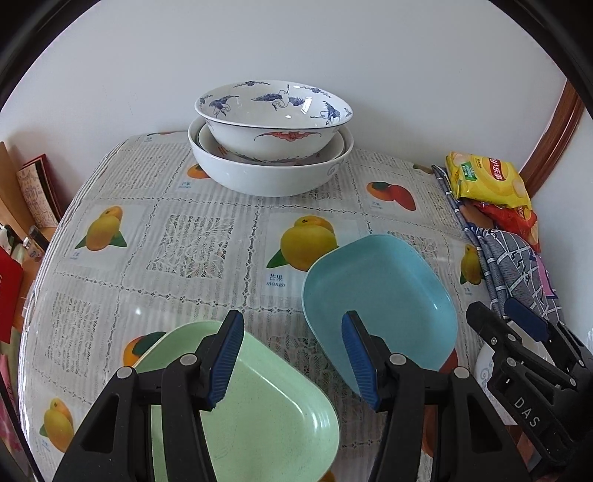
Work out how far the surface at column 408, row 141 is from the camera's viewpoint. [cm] 35.3cm.
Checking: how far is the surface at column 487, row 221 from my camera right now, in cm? The surface at column 487, row 221 sits about 31.7cm away.
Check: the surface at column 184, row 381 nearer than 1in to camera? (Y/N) N
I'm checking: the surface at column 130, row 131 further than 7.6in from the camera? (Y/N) Y
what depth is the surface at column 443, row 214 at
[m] Estimated at 0.306m.
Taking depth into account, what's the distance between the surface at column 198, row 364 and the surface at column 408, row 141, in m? Roughly 0.459m.
